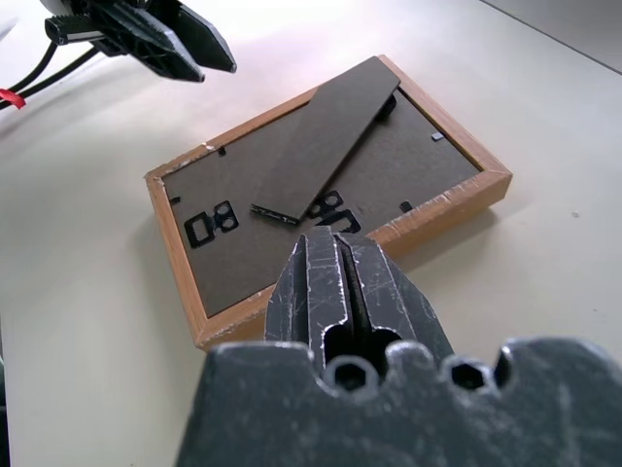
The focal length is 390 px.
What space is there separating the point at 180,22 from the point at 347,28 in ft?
0.51

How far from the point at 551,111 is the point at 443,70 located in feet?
0.26

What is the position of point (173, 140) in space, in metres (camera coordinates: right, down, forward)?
(-0.103, -0.072, 0.297)

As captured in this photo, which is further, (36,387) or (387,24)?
(387,24)

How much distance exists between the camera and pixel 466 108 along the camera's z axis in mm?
255

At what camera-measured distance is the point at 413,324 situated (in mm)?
63

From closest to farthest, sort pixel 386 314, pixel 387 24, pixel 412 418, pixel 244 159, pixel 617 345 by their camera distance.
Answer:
pixel 412 418
pixel 386 314
pixel 617 345
pixel 244 159
pixel 387 24

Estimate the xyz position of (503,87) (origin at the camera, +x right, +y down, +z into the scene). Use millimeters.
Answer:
(135, -100, 260)

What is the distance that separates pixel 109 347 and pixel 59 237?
3.98 inches

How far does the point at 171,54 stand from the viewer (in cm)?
22.1

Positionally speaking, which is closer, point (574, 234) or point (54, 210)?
point (574, 234)

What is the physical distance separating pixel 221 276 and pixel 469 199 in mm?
127

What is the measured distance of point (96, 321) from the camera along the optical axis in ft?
0.74

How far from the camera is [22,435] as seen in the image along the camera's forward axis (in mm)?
197

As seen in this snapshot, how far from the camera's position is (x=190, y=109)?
31.4 centimetres

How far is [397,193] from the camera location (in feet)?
0.63

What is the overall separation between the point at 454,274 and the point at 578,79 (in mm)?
169

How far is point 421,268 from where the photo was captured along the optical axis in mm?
200

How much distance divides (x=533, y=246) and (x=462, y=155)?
5.9cm

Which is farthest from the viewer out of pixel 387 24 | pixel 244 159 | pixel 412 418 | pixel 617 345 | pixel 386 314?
pixel 387 24

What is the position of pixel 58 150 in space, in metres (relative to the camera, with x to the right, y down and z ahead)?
(-0.207, -0.069, 0.318)

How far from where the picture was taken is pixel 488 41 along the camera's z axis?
0.947 feet

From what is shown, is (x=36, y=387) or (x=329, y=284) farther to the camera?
(x=36, y=387)
